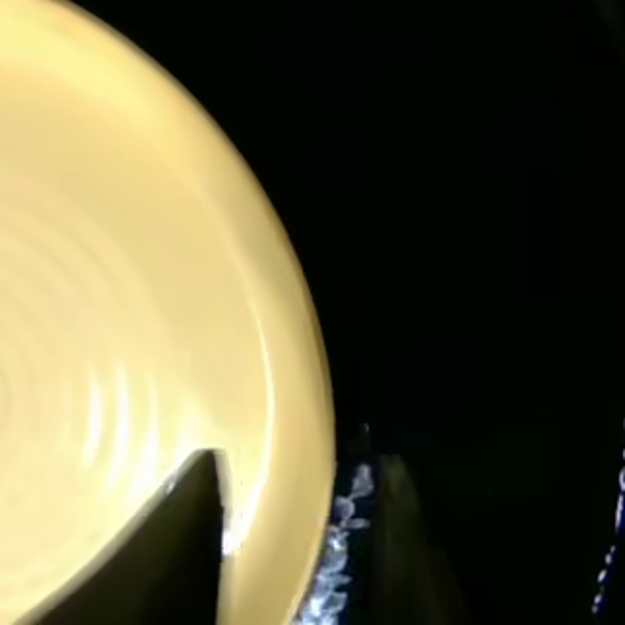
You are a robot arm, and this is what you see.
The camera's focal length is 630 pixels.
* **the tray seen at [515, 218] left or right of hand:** Right.
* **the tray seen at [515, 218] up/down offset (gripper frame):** 2.6 cm up.
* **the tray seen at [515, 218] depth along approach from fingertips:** 5.5 cm.
